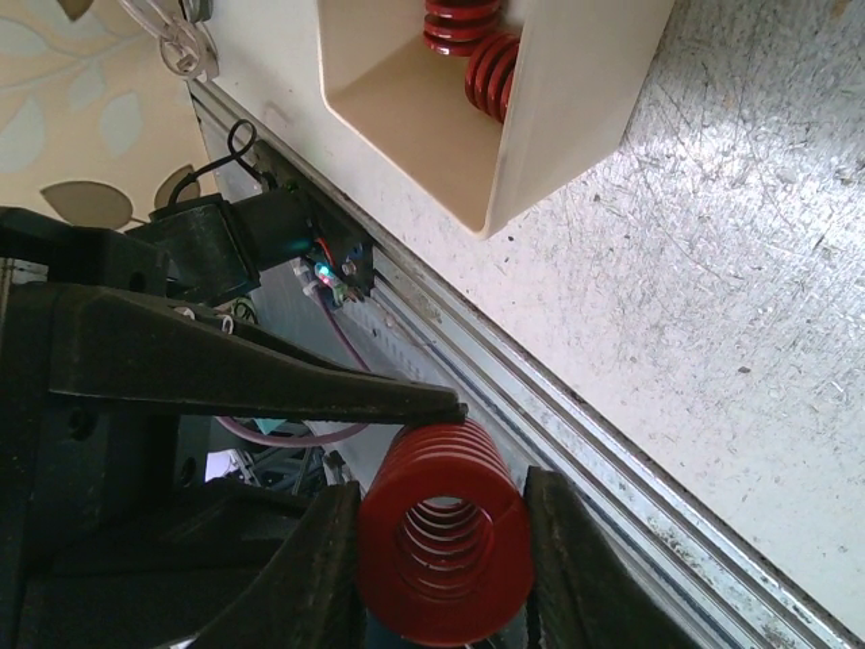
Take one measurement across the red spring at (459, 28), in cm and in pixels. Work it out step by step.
Real size ≈ 2.7 cm
Edges: (425, 28), (495, 28)
Apparent size = 495 − 425 = 70 px
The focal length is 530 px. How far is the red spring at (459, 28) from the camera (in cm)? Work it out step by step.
Depth = focal length × real size / apparent size = 530 × 2.7 / 70 = 20.4 cm
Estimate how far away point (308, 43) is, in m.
0.353
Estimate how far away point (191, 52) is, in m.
0.522
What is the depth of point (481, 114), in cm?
21.3
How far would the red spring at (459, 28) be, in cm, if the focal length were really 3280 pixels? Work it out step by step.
Depth = focal length × real size / apparent size = 3280 × 2.7 / 70 = 126.5 cm
